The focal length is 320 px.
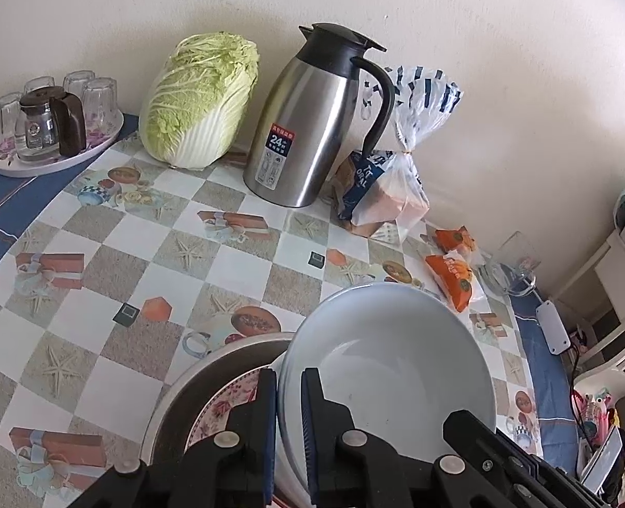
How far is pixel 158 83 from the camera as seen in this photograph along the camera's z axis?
34.3 cm

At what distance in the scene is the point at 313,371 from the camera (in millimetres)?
111

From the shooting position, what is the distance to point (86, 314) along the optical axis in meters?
0.247

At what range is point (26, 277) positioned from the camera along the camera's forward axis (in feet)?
0.775

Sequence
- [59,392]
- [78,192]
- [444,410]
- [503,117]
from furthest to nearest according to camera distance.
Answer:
[503,117] > [78,192] > [59,392] > [444,410]

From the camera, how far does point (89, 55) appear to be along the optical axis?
0.423m

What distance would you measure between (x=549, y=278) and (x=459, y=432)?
2.596 ft

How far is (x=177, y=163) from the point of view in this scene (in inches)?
16.59

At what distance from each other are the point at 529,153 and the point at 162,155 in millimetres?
647

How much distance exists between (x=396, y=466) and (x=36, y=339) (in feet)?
1.024

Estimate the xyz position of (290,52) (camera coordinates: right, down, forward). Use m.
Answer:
(-0.028, -0.334, 0.447)

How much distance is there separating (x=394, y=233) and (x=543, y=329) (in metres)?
0.432

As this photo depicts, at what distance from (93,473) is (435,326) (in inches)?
10.48

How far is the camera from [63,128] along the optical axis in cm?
33.6

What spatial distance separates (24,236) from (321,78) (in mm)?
416

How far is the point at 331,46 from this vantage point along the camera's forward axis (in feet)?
1.115

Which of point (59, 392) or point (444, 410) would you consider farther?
point (59, 392)

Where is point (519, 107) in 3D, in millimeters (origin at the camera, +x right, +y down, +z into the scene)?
(379, -278, 446)

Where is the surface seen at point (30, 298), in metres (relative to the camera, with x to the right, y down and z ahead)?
(-0.283, 0.034, 0.226)

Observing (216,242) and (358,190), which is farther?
(358,190)

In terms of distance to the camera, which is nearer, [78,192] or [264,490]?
[264,490]

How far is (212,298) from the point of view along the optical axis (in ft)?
1.047

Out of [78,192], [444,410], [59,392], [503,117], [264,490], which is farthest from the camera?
[503,117]
